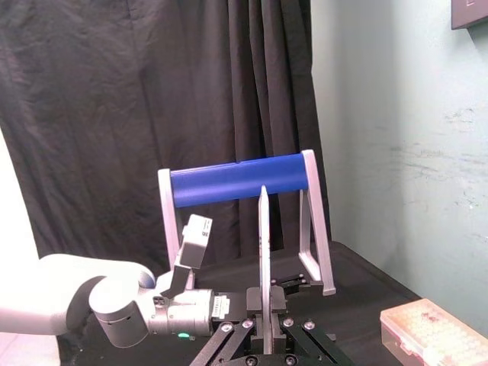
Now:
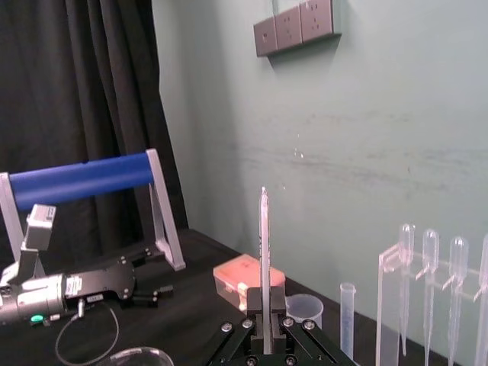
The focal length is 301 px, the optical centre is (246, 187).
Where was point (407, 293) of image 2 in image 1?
out of view
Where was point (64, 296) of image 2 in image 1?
[211, 318]
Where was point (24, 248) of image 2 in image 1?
[177, 263]
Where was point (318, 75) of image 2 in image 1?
out of view
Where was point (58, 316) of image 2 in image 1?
[203, 335]
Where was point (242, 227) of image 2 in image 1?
[395, 245]
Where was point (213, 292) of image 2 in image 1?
[378, 341]
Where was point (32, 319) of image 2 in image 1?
[179, 335]
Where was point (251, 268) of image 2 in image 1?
[440, 325]
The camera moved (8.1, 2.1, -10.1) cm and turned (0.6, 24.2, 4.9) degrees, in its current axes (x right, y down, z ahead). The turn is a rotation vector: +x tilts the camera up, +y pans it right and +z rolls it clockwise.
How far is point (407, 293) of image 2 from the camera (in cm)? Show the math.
Match in image 1: out of view, so can't triangulate
Depth: about 32.1 cm
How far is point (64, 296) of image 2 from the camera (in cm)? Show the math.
Match in image 1: (211, 318)
Lens distortion: small
Without the rotation = (211, 318) rotated by (-0.6, -24.2, -4.9) degrees = (80, 350)
Parallax in y = 350 - 296 = 54 px
Pixels from centre = 350 - 187 = 163 px
Depth = (focal length * move down - pixels from centre * move ahead) / parallax = (301 * 2.1 - 163 * (-10.1)) / 54 = (632.1 - (-1646.3)) / 54 = 2278.4 / 54 = 42.2 cm
